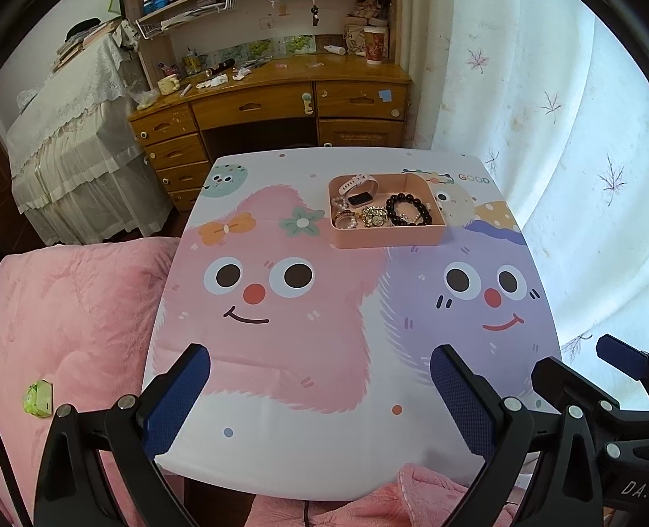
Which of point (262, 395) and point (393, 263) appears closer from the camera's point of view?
point (262, 395)

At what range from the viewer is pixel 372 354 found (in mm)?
324

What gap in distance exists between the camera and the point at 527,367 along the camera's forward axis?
286mm

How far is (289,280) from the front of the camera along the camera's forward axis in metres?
0.390

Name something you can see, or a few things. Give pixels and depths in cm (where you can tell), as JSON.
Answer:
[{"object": "tray", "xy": [386, 238], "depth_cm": 39.9}, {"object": "white watch", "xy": [356, 183], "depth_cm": 42.4}, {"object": "dark bead bracelet", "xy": [407, 210]}, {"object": "table", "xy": [275, 443], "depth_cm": 26.3}]

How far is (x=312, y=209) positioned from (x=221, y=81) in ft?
2.640

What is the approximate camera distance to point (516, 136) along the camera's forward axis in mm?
373

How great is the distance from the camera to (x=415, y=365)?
311mm

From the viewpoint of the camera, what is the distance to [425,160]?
21.59 inches

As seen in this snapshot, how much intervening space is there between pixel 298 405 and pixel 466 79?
73.4 cm

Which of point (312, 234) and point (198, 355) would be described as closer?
point (198, 355)

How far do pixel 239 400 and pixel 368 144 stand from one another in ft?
3.311

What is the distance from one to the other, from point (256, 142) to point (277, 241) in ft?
3.705

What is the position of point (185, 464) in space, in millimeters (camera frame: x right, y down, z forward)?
(-186, 269, 238)

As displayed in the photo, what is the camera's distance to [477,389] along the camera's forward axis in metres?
0.074

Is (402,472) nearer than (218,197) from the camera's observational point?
Yes

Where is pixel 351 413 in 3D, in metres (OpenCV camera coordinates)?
(0.034, 0.182, 0.283)

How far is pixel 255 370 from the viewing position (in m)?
0.317
